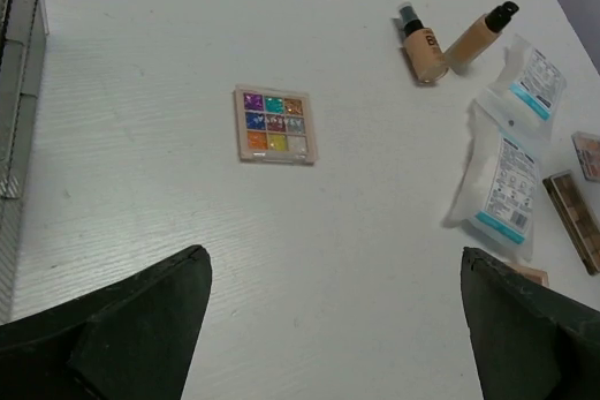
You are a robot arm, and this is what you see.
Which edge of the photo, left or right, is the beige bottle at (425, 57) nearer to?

Right

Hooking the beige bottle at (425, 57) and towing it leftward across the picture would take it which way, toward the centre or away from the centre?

Toward the centre

